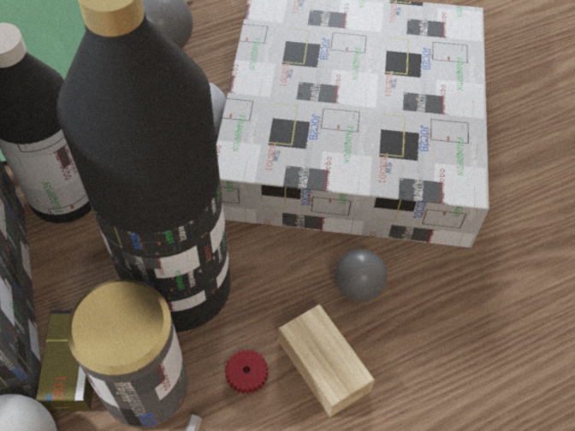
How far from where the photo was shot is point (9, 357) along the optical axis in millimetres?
495

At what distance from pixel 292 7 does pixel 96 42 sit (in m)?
0.37

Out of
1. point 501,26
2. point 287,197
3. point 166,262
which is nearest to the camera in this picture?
point 166,262

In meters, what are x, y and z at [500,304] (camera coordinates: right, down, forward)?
(0.176, 0.074, 0.609)

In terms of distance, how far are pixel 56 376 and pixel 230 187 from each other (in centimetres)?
19.9

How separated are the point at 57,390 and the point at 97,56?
27.7 centimetres

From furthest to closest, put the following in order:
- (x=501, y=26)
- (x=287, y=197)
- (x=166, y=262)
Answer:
(x=501, y=26) > (x=287, y=197) > (x=166, y=262)

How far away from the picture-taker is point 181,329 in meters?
0.59

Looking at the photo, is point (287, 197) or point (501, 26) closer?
point (287, 197)

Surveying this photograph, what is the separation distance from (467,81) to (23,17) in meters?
0.46

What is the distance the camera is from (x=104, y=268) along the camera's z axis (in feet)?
2.04

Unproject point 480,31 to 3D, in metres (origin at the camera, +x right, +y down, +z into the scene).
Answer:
(0.180, -0.172, 0.690)

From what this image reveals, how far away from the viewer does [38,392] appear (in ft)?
1.75

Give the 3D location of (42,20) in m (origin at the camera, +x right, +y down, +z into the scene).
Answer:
(-0.258, -0.206, 0.769)

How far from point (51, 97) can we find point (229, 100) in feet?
0.53

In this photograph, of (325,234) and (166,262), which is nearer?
(166,262)

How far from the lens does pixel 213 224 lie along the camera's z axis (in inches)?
19.51

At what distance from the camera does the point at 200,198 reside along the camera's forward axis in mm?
456

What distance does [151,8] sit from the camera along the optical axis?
0.70 meters

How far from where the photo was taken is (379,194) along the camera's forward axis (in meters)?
0.59

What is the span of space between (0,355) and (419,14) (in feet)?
1.57

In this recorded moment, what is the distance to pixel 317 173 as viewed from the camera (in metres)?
0.60
